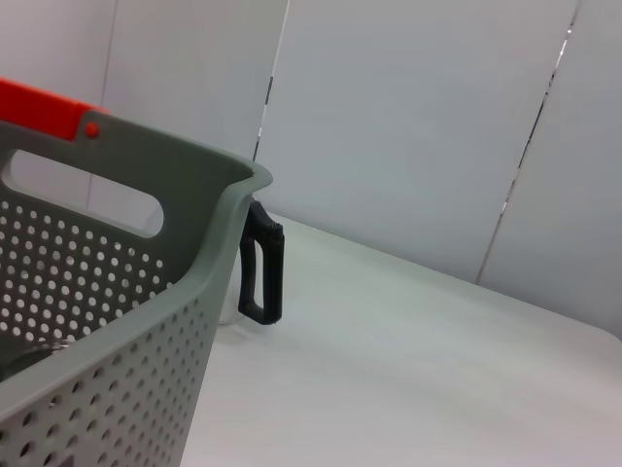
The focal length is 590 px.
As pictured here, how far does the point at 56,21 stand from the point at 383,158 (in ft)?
1.677

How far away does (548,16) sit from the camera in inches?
30.88

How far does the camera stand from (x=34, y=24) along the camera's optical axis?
0.475 m

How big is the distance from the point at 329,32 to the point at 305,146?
169 millimetres

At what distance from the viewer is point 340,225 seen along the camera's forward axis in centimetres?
92.9

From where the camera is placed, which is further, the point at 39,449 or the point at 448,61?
the point at 448,61

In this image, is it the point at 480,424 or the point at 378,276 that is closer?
the point at 480,424

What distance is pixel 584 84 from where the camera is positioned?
79.1 cm

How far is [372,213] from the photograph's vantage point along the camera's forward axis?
2.987 feet

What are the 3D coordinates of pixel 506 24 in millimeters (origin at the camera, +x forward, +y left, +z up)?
(801, -271, 284)

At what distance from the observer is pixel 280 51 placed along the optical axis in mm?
892

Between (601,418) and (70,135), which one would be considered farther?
(601,418)

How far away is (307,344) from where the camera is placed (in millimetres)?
558

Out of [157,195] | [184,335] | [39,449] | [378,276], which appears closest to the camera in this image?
[39,449]

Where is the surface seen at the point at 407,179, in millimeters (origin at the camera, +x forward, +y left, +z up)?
(884, -154, 86)

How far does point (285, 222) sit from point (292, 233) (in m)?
0.053

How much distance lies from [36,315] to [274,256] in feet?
0.655

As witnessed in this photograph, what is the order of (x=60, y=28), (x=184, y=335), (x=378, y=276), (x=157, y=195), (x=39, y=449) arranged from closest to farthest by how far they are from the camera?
1. (x=39, y=449)
2. (x=184, y=335)
3. (x=157, y=195)
4. (x=60, y=28)
5. (x=378, y=276)

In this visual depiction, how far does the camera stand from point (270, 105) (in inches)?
36.05

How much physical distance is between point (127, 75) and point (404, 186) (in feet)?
1.461

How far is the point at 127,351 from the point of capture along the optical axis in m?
0.210

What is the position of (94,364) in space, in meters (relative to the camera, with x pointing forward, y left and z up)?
(0.175, 0.061, -0.037)

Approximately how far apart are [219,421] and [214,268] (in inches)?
8.23
